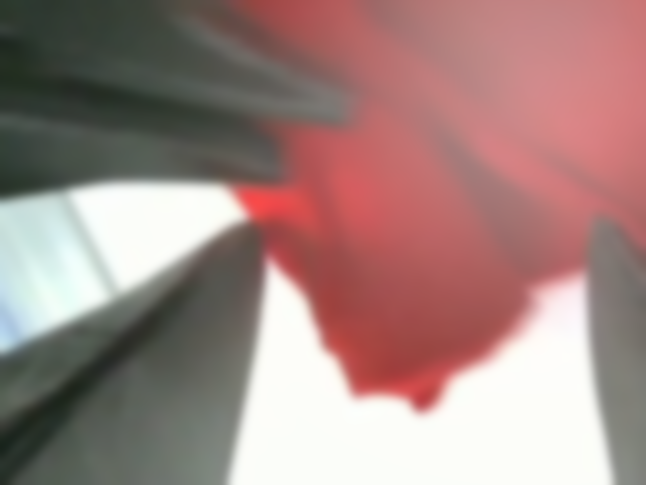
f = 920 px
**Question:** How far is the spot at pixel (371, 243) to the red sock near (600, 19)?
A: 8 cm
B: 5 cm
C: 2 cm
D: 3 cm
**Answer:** B

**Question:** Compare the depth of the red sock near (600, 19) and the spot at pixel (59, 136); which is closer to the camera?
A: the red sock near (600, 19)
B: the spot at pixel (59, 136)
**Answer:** B

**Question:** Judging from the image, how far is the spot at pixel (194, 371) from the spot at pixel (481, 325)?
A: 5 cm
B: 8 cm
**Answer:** A

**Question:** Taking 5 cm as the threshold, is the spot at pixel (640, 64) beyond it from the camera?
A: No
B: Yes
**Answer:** B

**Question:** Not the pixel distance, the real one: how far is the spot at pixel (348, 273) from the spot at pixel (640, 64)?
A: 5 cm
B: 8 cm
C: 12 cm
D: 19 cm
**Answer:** A

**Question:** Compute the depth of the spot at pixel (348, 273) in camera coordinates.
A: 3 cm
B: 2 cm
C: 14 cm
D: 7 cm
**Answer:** C

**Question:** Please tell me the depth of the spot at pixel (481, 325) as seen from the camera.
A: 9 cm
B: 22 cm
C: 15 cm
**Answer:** C

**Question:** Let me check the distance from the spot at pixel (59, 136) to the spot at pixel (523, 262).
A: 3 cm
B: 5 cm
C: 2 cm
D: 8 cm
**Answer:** D

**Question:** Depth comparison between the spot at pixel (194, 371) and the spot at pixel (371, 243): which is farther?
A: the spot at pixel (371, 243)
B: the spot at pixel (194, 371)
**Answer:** A

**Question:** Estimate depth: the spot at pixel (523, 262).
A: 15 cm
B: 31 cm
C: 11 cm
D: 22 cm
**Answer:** A

